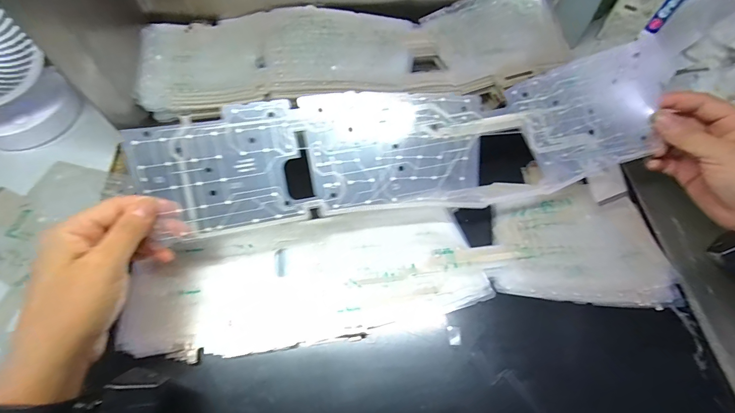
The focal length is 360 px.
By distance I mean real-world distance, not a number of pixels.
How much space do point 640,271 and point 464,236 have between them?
0.149m

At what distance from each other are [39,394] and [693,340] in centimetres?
45.2

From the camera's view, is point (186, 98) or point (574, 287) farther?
point (186, 98)

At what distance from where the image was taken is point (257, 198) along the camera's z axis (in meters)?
0.288

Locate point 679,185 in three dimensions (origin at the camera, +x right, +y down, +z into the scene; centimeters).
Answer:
(30.1, -2.0, 34.5)

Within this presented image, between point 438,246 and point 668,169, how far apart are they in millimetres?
242

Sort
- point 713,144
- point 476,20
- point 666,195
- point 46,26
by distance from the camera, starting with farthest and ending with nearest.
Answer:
point 476,20
point 666,195
point 713,144
point 46,26

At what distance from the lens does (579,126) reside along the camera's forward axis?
32.4 centimetres

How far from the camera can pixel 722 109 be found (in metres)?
0.306

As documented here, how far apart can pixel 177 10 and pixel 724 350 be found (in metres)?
0.617

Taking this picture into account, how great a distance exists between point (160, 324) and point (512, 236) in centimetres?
31.1

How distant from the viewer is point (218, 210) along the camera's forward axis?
28.2 cm

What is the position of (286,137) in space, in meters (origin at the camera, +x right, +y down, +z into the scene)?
(-0.067, -0.057, 0.295)

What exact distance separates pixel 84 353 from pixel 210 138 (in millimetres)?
164

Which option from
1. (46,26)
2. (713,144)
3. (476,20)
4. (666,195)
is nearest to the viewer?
(46,26)

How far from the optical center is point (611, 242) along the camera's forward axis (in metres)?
0.322

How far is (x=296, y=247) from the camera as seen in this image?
32.1 centimetres

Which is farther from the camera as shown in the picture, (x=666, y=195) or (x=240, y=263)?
(x=666, y=195)

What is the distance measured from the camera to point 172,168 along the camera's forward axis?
274 mm

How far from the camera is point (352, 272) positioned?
30.7 cm

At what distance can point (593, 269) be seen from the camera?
0.310m

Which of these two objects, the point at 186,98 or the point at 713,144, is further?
the point at 186,98

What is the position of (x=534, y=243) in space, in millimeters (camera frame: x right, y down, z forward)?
(151, 34, 324)
